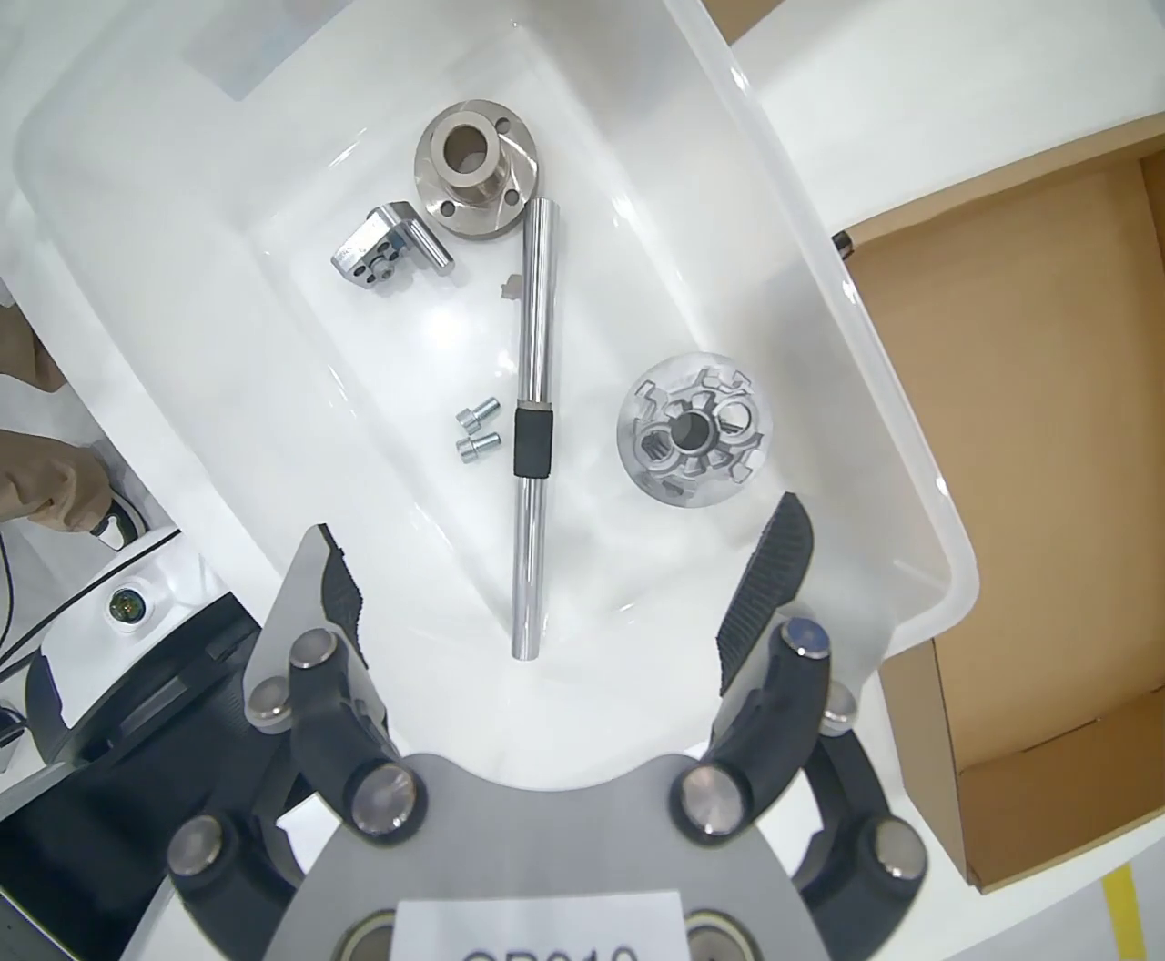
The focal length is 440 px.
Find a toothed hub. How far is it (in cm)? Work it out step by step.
Location: (694, 440)
Edges: (627, 468), (758, 396)
Span in the image = √((758 - 627)² + (468 - 396)²) = 149 px
True span ≈ 5.5 cm
Distance = focal length · true span / span in the image = 440 · 5.5 / 149 = 16.2 cm
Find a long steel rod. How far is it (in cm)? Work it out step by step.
Location: (531, 364)
Edges: (526, 660), (541, 198)
Span in the image = √((541 - 526)² + (660 - 198)²) = 462 px
True span ≈ 24.0 cm
Distance = focal length · true span / span in the image = 440 · 24.0 / 462 = 22.9 cm
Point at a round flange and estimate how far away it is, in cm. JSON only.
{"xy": [477, 167], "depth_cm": 19.5}
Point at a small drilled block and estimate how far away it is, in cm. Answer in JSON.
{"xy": [386, 251], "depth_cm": 20.0}
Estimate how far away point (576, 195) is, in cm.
20.2
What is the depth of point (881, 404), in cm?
13.9
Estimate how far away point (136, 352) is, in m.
0.143
